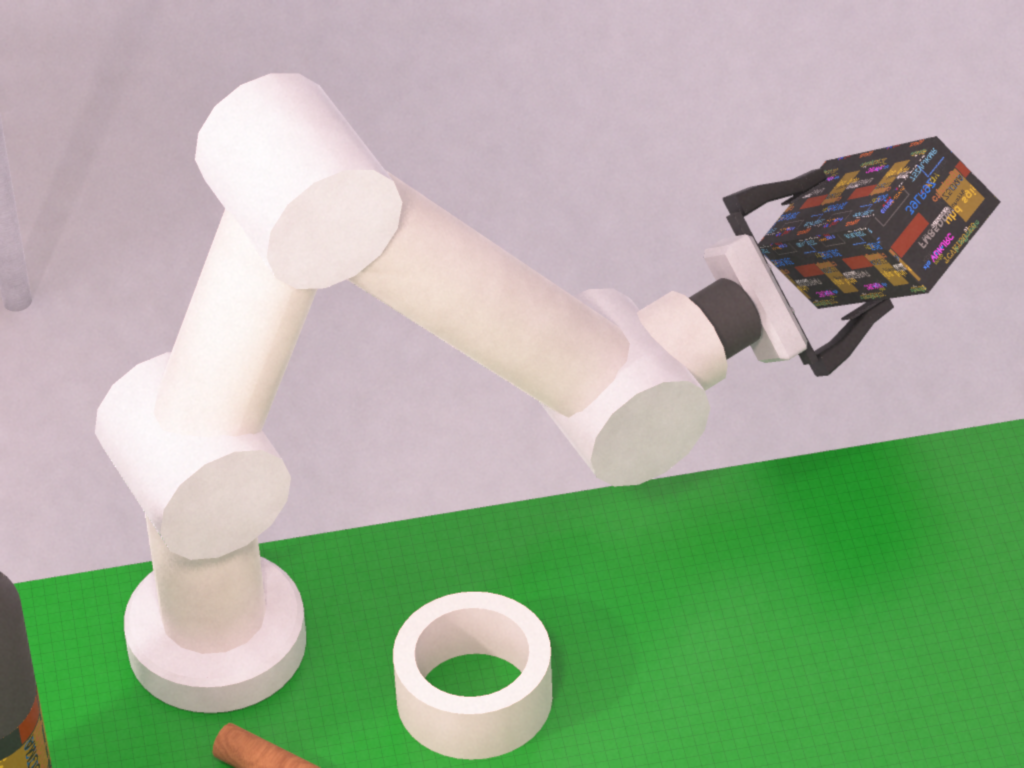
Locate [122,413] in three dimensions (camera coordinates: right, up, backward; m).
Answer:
(-0.249, -0.019, -2.512)

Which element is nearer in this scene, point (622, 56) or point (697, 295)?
point (697, 295)

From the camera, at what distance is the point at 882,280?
8.809 feet

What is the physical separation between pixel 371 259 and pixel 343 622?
14.11 inches

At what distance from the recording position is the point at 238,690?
261.2 cm

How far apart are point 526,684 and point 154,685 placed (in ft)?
0.831

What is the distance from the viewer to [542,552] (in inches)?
106.99

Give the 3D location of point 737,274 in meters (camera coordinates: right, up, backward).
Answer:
(0.153, 0.074, -2.670)

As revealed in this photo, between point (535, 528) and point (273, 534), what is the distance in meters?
0.847

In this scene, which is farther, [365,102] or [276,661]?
[365,102]

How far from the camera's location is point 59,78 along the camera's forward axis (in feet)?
13.040

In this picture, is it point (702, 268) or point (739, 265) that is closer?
point (739, 265)

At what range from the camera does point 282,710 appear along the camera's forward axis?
8.625ft

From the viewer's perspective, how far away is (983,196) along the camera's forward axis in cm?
266.8

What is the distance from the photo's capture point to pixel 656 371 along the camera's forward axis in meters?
2.599

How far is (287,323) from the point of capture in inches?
95.99

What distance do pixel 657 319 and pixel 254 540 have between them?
1.019ft
